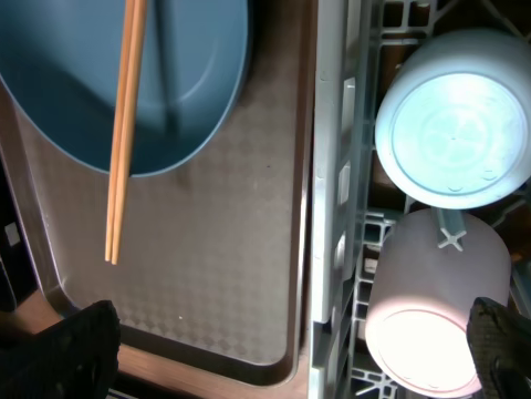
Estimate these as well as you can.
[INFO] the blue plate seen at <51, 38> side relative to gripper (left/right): left
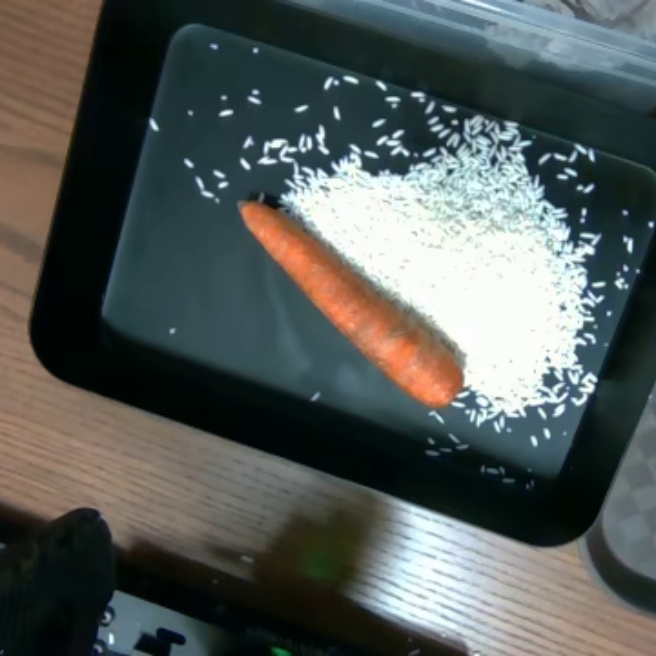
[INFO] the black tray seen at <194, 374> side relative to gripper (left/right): left
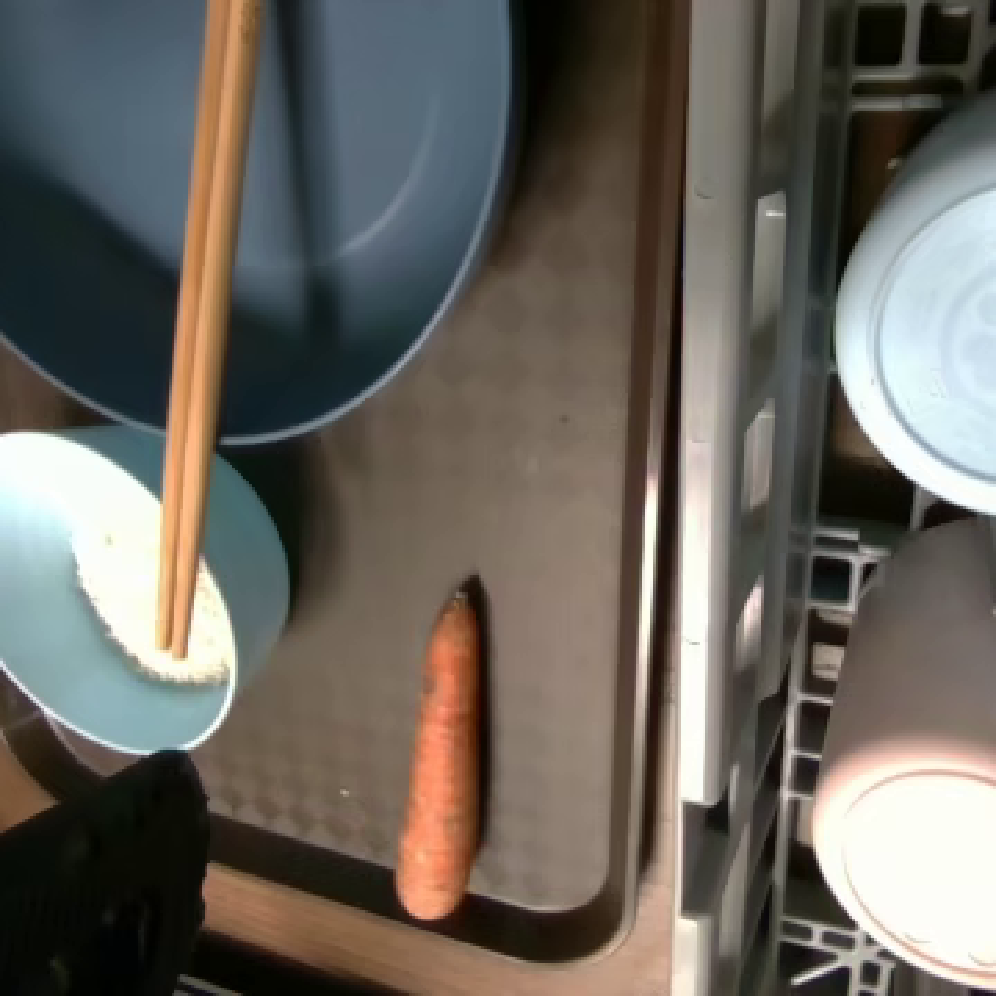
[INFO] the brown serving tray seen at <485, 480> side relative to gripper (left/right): left
